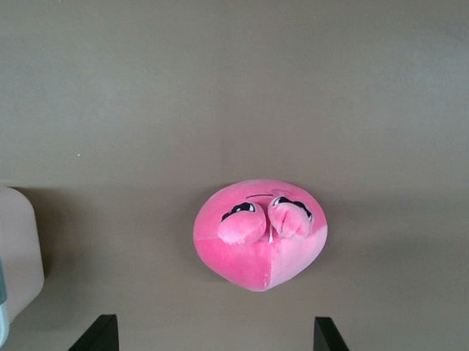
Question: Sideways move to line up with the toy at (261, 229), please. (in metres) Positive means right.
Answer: +0.034

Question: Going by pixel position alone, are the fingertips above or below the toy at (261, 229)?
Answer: below

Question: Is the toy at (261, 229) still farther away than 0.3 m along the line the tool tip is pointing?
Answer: no

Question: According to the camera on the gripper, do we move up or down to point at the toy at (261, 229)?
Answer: up

